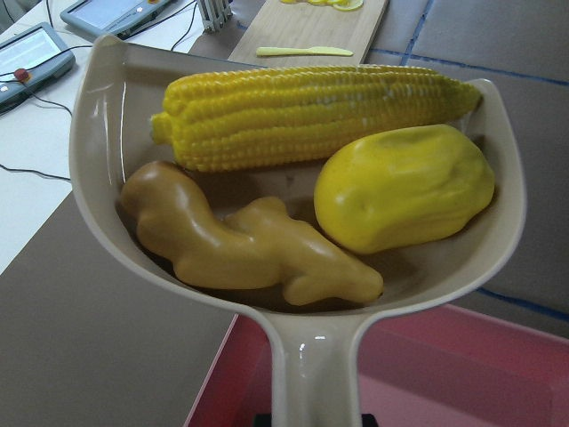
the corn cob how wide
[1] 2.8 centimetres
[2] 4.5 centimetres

[2] 4.5 centimetres

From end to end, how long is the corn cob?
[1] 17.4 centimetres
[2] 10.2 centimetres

[1] 17.4 centimetres

